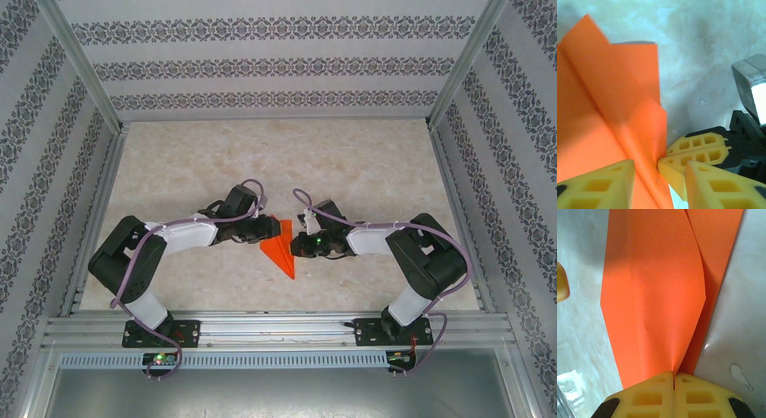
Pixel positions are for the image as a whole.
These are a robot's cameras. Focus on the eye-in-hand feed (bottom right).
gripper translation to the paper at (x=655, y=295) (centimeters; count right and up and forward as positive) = [-1.0, +4.2, +1.8]
